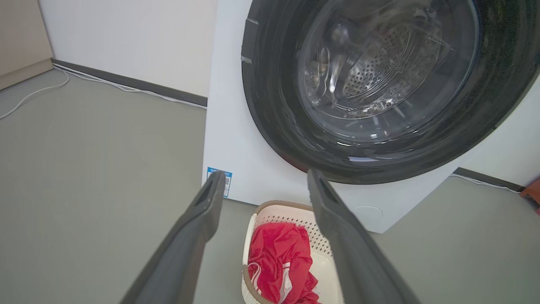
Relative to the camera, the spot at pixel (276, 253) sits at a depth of 426 millimeters.
